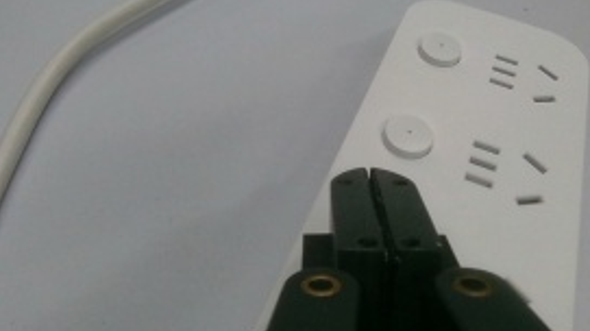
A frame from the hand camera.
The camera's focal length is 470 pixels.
the round button physical width (inches): 0.6
depth to the round button (inches): 5.3
